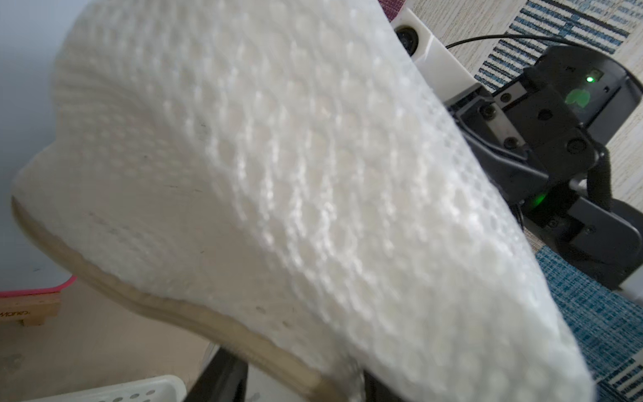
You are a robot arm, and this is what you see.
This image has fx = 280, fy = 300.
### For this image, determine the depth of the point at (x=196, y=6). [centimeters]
5.1 cm

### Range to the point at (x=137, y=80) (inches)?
2.0 in

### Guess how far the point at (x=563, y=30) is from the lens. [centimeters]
49.2 cm

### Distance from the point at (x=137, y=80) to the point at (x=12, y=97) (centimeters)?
28.8 cm

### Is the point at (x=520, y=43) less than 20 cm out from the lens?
no

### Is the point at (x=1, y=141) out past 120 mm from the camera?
yes

